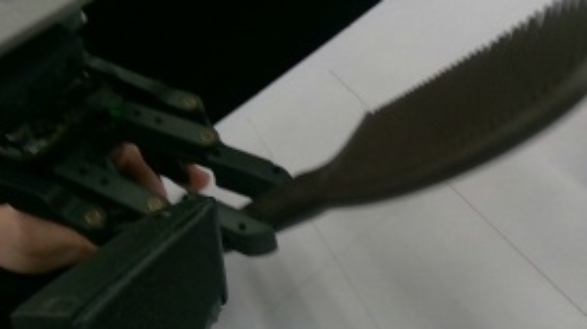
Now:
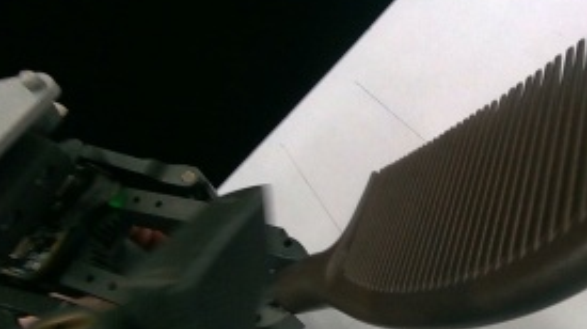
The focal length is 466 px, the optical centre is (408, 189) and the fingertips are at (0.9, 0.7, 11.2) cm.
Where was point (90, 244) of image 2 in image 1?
[84, 147]
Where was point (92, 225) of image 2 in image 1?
[90, 128]
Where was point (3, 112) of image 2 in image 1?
out of view
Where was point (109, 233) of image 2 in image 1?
[103, 142]
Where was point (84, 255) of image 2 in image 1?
[78, 153]
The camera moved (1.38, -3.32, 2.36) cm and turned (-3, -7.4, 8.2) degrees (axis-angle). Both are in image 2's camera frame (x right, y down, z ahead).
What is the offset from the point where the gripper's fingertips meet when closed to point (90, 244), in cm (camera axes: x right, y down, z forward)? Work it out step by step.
In image 1: (84, 147)
Lens distortion: small
Corrected for the turn = (84, 147) rotated by (3, 7.4, -8.2) degrees = (161, 166)
Shift in y = 166 - 244 = -78 px
Pixels from centre = 166 - 189 = -23 px
Depth = (focal length * move down - pixels from centre * move ahead) / shift = (466 * (-3.32) - (-23) * 2.36) / (-78) = (-1547.12 - (-54.28)) / (-78) = -1492.84 / (-78) = 19.1 cm
Right of the camera: about -13.2 cm
Down from the camera: about 2.3 cm
Offset = (right, down, depth) - fingertips = (-13.2, 2.3, 19.1) - (0.9, 0.7, 11.2) = (-14.1, 1.6, 7.9) cm
Between the fingers? no
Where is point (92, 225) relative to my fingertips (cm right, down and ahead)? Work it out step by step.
In image 1: (90, 128)
Lens distortion: small
Corrected for the turn = (90, 128) rotated by (3, 7.4, -8.2) degrees = (163, 147)
Shift in y = 147 - 225 = -78 px
Pixels from centre = 147 - 189 = -42 px
Depth = (focal length * move down - pixels from centre * move ahead) / shift = (466 * (-3.32) - (-42) * 2.36) / (-78) = (-1547.12 - (-99.12)) / (-78) = -1448 / (-78) = 18.6 cm
Right of the camera: about -12.8 cm
Down from the camera: about 1.4 cm
Offset = (right, down, depth) - fingertips = (-12.8, 1.4, 18.6) - (0.9, 0.7, 11.2) = (-13.7, 0.7, 7.4) cm
Between the fingers? no
